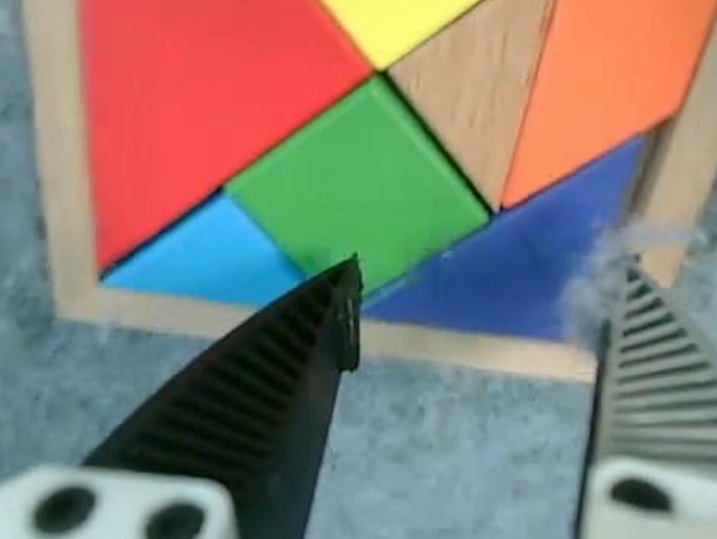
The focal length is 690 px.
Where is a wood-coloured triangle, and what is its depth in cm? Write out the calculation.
Pixel: (480, 108)
Endpoints: (420, 46), (534, 77)
Size in pixels = √((534 - 420)² + (77 - 46)²) = 118 px
Real size ≈ 2.0 cm
Distance = focal length × real size / size in pixels = 690 × 2.0 / 118 = 11.7 cm
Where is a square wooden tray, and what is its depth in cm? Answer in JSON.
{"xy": [34, 116], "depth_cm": 12.1}
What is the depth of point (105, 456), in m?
0.08
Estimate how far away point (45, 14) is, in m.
0.11
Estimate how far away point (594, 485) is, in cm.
7.4
